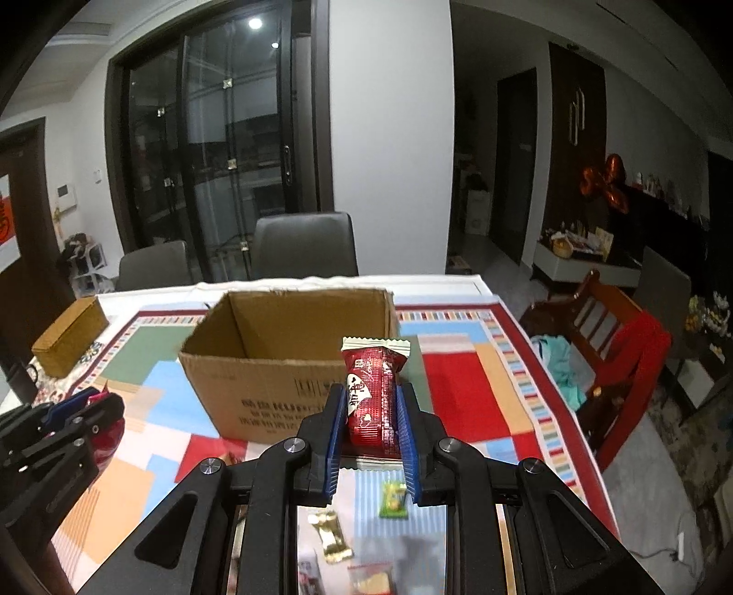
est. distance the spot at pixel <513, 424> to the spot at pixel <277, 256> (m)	0.897
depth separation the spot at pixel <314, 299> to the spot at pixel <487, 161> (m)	2.597
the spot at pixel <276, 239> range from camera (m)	0.954
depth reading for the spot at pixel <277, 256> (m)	0.963
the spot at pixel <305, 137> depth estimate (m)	1.219
